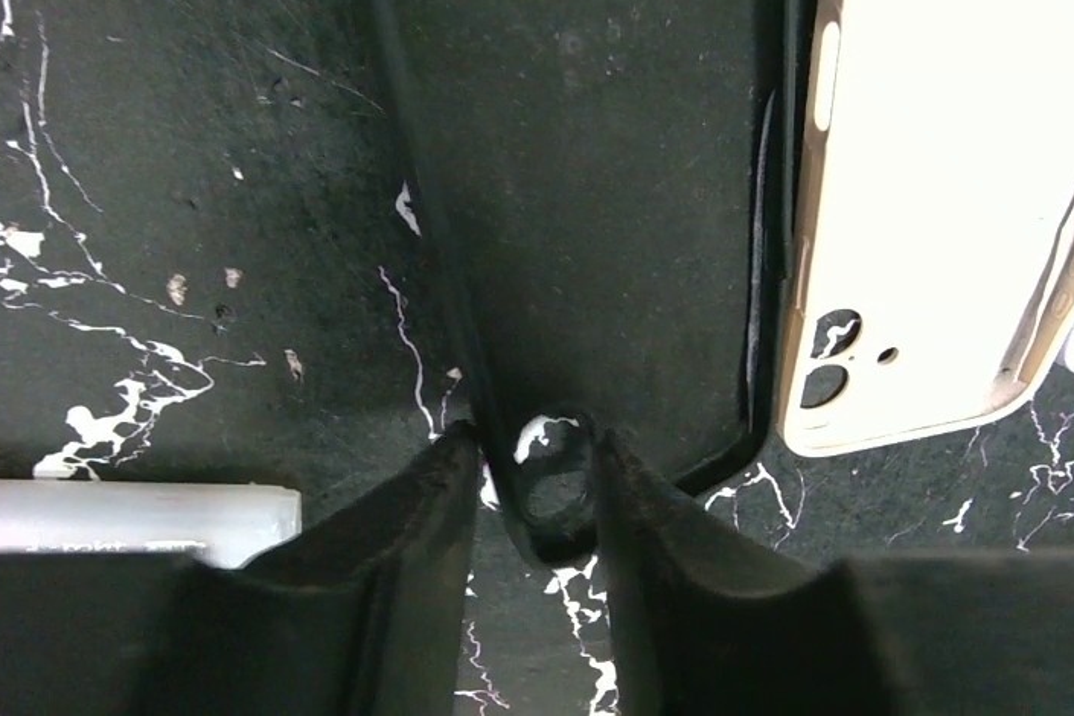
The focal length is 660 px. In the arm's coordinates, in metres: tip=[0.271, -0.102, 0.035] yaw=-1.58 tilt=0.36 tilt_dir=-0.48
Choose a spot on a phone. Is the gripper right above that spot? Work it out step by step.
Phone: pixel (971, 99)
Where the gripper would land: (523, 392)
Error right in the image ≈ 0.095 m
Error up in the image ≈ 0.068 m
Image right, in the arm's axes = (cos(yaw), sin(yaw)) = (cos(-1.58), sin(-1.58)) = (-0.009, -1.000)
Image up, in the arm's axes = (-sin(yaw), cos(yaw)) = (1.000, -0.009)
Move = error right × image right + error up × image up = 0.095 × (-0.009, -1.000) + 0.068 × (1.000, -0.009) = (0.067, -0.096) m
Target = tip + move = (0.271, -0.102) + (0.067, -0.096) = (0.338, -0.198) m
Distance to move = √(0.067² + (-0.096)²) = 0.117 m
Lined up (within 0.02 m)? 0.117 ≥ 0.02, so no
